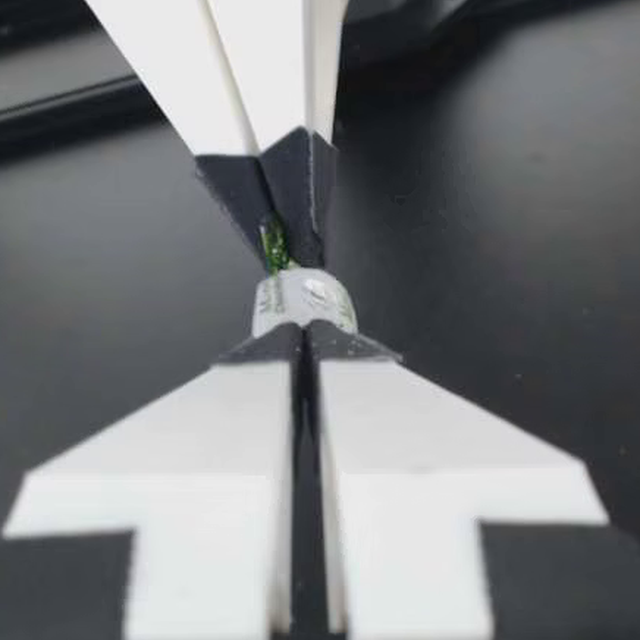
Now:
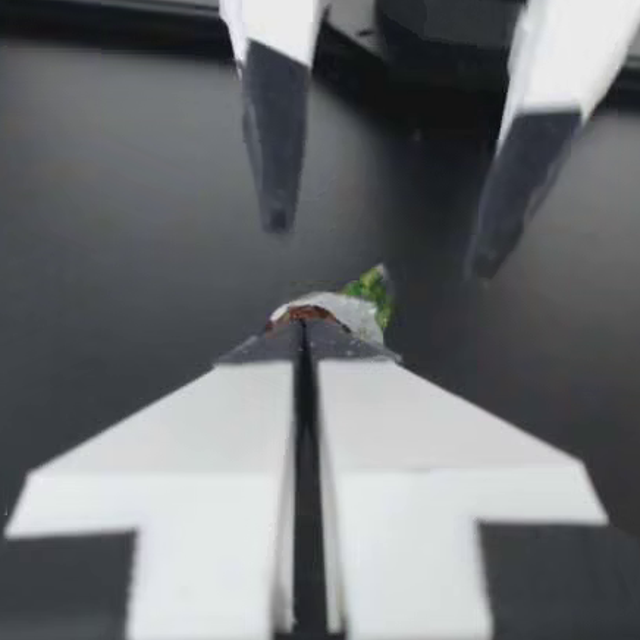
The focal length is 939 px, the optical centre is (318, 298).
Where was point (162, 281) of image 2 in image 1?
[145, 349]
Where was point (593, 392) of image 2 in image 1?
[580, 300]
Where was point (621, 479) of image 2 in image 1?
[631, 373]
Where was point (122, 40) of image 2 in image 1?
[47, 141]
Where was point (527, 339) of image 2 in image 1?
[502, 274]
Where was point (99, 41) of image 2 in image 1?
[27, 150]
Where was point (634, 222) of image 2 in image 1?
[572, 123]
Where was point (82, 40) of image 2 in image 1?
[12, 155]
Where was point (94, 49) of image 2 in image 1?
[25, 159]
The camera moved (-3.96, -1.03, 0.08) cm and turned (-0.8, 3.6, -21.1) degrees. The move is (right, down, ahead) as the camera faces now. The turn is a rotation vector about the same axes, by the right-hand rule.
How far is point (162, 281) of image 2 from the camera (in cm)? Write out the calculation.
Same point in image 1: (145, 349)
Lens distortion: small
Corrected for the turn = (145, 349) rotated by (0.8, -3.6, 21.1) degrees = (80, 259)
Parallax in x = 80 - 162 = -82 px
Pixels from centre = 80 - 318 = -238 px
Depth = (focal length * move right - pixels from centre * move ahead) / parallax = (939 * (-3.96) - (-238) * 0.08) / (-82) = (-3718.44 - (-19.04)) / (-82) = -3699.4 / (-82) = 45.1 cm
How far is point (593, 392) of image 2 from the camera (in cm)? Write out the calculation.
Same point in image 1: (580, 300)
Lens distortion: small
Corrected for the turn = (580, 300) rotated by (0.8, -3.6, 21.1) degrees = (503, 369)
Parallax in x = 503 - 593 = -90 px
Pixels from centre = 503 - 318 = 185 px
Depth = (focal length * move right - pixels from centre * move ahead) / parallax = (939 * (-3.96) - 185 * 0.08) / (-90) = (-3718.44 - 14.8) / (-90) = -3733.24 / (-90) = 41.5 cm
